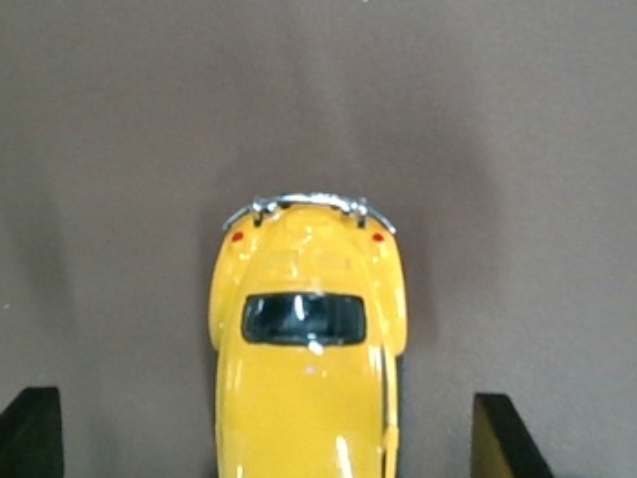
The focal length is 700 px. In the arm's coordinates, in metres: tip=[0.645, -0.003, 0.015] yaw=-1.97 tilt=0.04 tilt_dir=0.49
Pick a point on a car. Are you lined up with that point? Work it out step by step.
Car: pixel (306, 415)
Going straight down, the gripper lands at: (273, 408)
Offset right in the picture ≈ 0.008 m
Offset up in the picture ≈ 0.006 m
Picture right, in the arm's axes = (cos(yaw), sin(yaw)) = (cos(-1.97), sin(-1.97)) = (-0.389, -0.921)
Picture up, in the arm's axes = (-sin(yaw), cos(yaw)) = (0.921, -0.389)
Move = offset right × picture right + offset up × picture up = 0.008 × (-0.389, -0.921) + 0.006 × (0.921, -0.389) = (0.002, -0.010) m
Goal = tip + move = (0.645, -0.003) + (0.002, -0.010) = (0.647, -0.013) m
Distance to move = √(0.002² + (-0.010)²) = 0.010 m
Lined up (within 0.02 m)? 0.010 < 0.02, so yes
